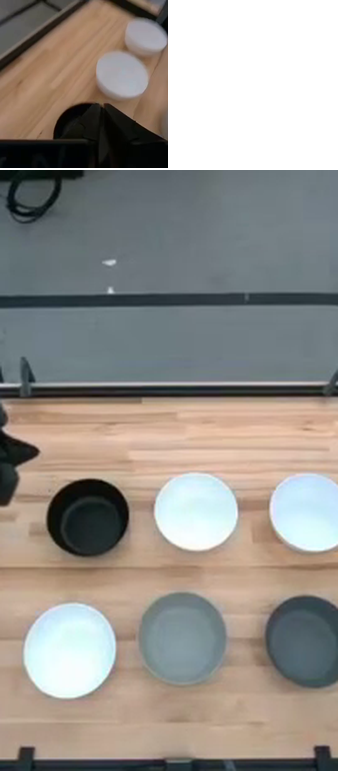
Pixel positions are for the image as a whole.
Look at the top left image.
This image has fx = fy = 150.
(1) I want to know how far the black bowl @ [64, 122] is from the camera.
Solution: The depth is 0.364 m.
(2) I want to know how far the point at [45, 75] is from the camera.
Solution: The depth is 0.454 m.
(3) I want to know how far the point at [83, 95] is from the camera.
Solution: The depth is 0.442 m.
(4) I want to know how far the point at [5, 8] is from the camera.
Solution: The depth is 1.809 m.
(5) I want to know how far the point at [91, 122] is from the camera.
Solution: The depth is 0.074 m.
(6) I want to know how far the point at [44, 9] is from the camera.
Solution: The depth is 1.928 m.
